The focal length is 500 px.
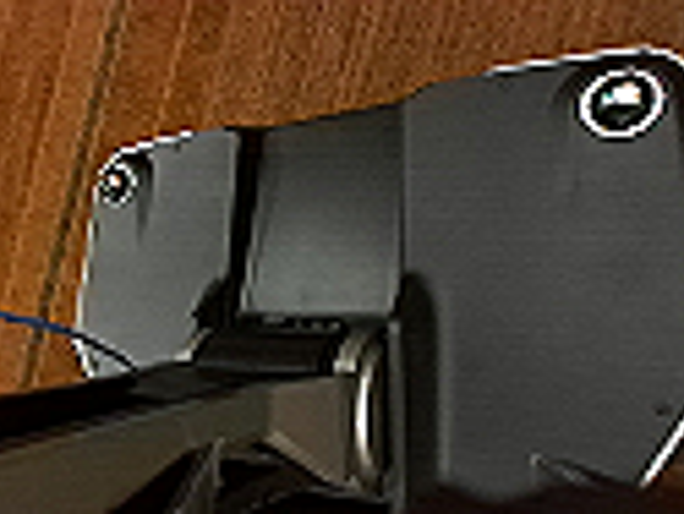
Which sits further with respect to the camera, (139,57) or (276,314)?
(139,57)

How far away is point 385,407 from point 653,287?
0.217m

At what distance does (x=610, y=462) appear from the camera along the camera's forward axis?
0.375 metres

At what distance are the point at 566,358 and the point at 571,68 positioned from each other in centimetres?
23.4

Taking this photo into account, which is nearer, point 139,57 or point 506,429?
point 506,429

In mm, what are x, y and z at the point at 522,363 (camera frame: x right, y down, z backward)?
(141, 84, -404)

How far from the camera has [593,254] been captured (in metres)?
0.401

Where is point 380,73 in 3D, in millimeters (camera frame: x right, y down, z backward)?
(58, -285, -774)

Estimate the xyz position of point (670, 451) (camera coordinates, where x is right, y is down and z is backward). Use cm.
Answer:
(22.6, 13.5, -36.3)

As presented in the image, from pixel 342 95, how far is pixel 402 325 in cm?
48.7

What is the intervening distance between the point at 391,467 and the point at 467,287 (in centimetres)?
15.9

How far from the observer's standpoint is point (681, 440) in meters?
0.362

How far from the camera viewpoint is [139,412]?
214mm

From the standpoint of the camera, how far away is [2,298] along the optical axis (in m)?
1.083

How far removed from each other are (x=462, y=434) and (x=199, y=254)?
1.056 ft

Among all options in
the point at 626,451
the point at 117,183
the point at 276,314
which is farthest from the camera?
the point at 117,183

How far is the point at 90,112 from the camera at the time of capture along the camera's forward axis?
3.311 feet

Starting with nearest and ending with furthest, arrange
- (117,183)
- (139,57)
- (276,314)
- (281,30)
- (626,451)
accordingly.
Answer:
(626,451) < (276,314) < (117,183) < (281,30) < (139,57)

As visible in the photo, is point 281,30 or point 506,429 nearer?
point 506,429

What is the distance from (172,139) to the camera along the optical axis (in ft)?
1.920

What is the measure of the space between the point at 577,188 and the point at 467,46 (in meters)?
0.409

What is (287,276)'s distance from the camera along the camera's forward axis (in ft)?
1.717

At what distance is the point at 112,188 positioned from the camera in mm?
600
